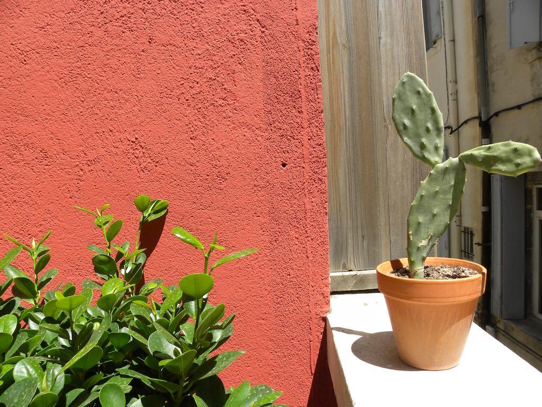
viewer distance to the point at (132, 161) = 33.8 in
est. distance the terracotta flower pot near (431, 312) to the point at (293, 333) = 10.4 in
camera-to-prickly pear cactus pad near (433, 211) distance = 30.5 in
camera-to-terracotta flower pot near (431, 312) distance = 28.3 in
sensor-to-point at (295, 186) distance = 35.1 in
sensor-to-point at (171, 12) distance = 33.6 in
